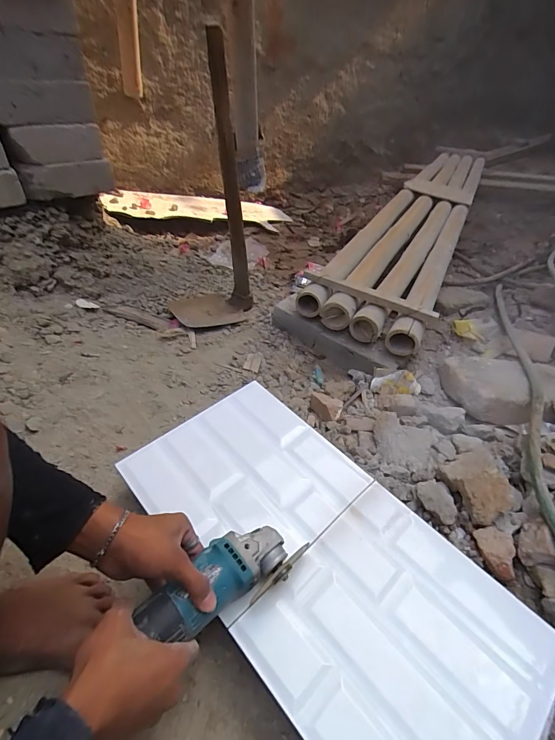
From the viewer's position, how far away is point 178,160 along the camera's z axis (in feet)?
4.89

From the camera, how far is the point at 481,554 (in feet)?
1.81

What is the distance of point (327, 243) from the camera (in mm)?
1610

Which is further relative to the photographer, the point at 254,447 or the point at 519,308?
the point at 519,308

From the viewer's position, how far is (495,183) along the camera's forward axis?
2144mm

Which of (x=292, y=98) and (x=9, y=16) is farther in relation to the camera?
(x=292, y=98)

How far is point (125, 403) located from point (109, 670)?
0.50 m

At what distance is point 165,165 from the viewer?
1481mm

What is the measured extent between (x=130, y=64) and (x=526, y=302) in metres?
1.53

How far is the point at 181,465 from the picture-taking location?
0.59 m

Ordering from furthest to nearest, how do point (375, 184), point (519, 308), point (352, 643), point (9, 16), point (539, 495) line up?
point (375, 184)
point (519, 308)
point (9, 16)
point (539, 495)
point (352, 643)

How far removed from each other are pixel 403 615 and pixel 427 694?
2.99 inches

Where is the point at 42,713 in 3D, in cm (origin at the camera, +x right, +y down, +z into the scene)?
(-18.3, 26.7, 28.4)

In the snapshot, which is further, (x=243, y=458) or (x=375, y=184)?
(x=375, y=184)

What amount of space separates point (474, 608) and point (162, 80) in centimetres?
170.0

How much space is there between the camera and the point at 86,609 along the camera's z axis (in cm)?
48.8

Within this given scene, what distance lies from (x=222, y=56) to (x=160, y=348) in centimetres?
58.9

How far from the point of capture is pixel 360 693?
1.341 feet

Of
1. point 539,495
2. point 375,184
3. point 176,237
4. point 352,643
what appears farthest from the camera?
point 375,184

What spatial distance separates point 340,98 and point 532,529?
203.9 centimetres

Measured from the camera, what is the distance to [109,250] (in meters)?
1.01

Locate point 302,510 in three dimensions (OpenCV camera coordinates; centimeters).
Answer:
(3.8, 21.3, 55.3)

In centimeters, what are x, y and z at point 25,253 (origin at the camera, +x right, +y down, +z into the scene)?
(-56.6, -26.2, 82.1)
